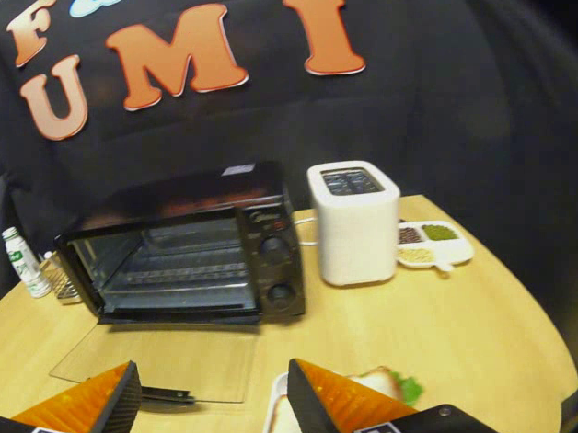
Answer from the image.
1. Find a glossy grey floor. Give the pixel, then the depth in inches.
not in view
2. How far is the spot at pixel [290, 165] from where the picture was taken?
roughly 29.2 inches
3. Is the dark handle at [167, 395] nearer the camera than the spot at pixel [190, 372] is?
yes
